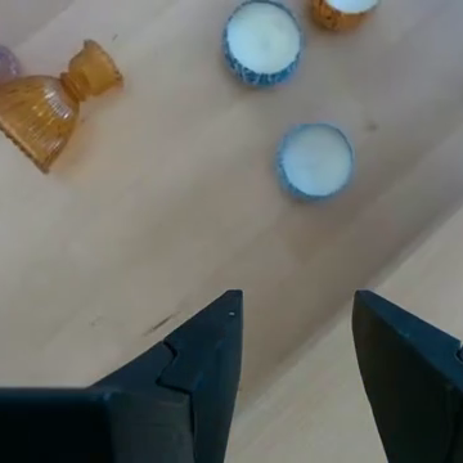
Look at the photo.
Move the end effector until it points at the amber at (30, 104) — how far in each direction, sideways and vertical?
Translate 165 mm left and 43 mm up.
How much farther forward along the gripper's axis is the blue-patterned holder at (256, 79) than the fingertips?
Approx. 246 mm.
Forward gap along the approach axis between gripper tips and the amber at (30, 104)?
Approx. 196 mm.
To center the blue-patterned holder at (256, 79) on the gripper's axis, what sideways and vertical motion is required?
About 13 mm left and 60 mm up.
